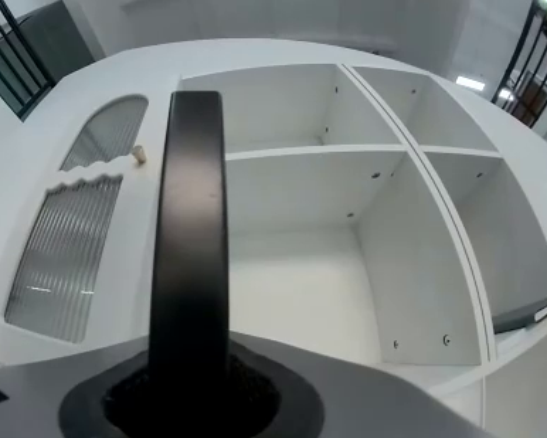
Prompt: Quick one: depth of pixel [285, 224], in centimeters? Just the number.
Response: 48.3

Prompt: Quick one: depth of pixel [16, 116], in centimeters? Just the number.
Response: 80.2

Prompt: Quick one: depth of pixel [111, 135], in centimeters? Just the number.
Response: 32.4

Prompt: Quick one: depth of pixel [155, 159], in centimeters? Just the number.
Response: 27.8

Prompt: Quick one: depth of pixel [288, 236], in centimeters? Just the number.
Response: 51.0

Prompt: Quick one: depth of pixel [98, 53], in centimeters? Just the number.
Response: 163.4

